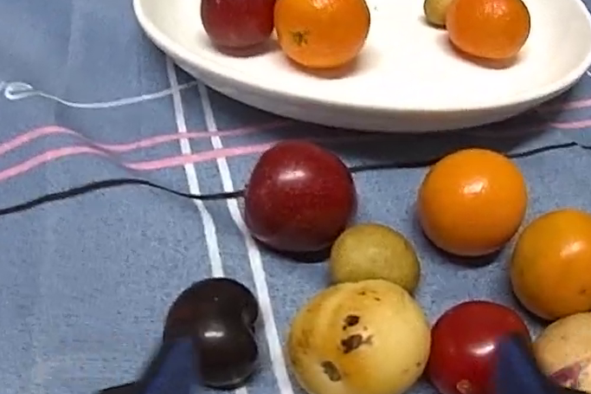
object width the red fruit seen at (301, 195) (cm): 3.4
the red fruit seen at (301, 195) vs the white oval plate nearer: red fruit
